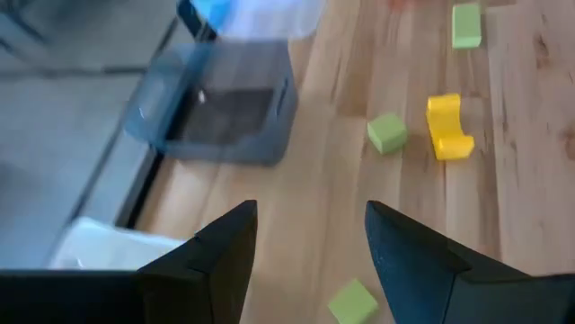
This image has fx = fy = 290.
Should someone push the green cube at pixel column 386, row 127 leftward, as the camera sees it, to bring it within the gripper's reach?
yes

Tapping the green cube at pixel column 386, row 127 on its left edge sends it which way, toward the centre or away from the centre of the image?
away from the centre

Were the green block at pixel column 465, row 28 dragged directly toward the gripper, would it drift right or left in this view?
left

